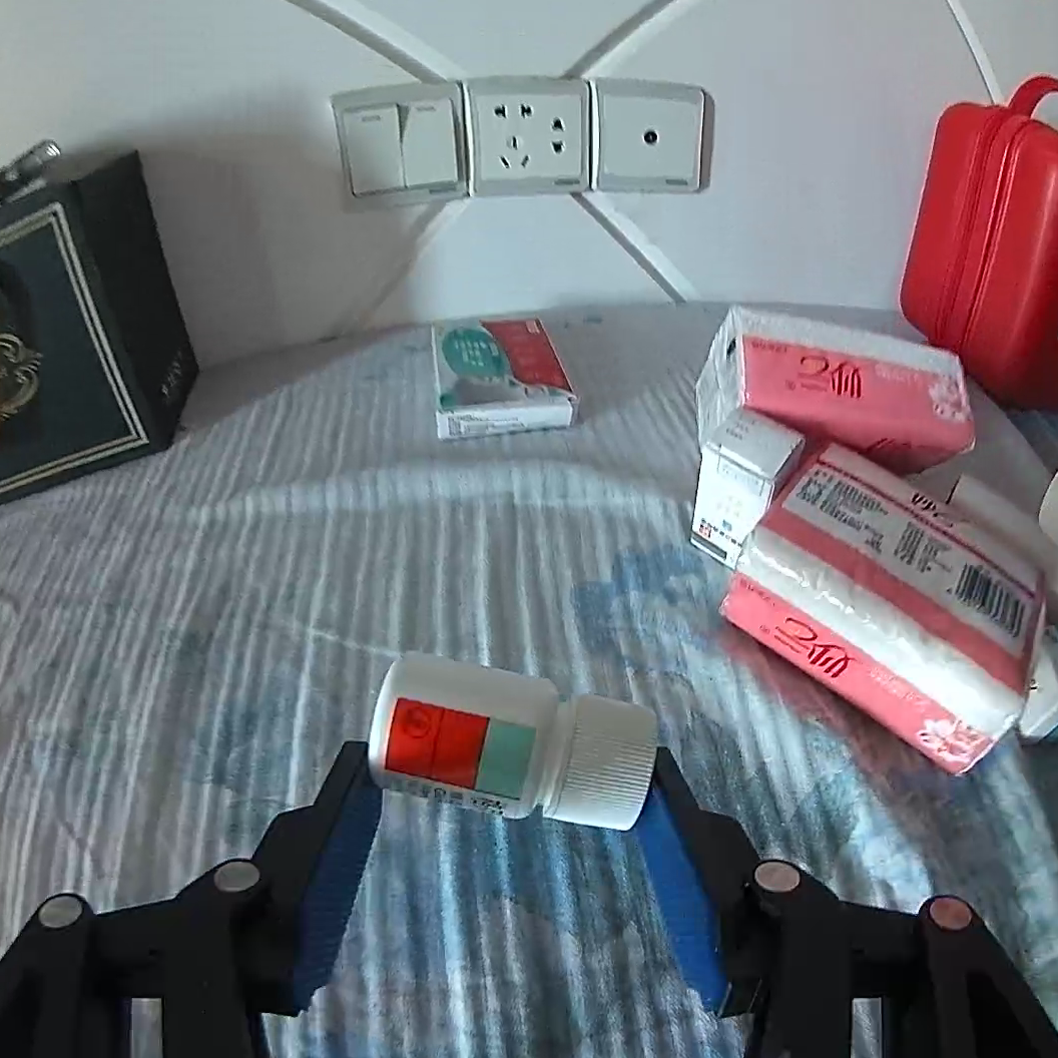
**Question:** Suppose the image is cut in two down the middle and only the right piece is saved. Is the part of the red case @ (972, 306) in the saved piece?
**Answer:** yes

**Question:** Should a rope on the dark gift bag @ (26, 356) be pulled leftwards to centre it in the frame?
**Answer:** no

